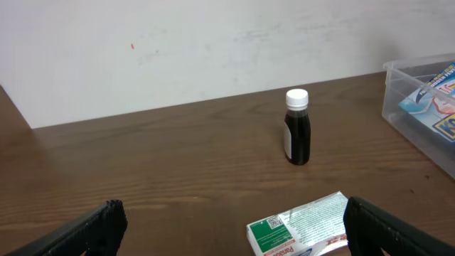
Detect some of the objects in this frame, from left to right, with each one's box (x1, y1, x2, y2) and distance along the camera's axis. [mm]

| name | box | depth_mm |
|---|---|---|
| dark bottle | [284, 89, 311, 165] | 328 |
| clear plastic container | [382, 53, 455, 178] | 347 |
| blue and white packet | [399, 63, 455, 145] | 299 |

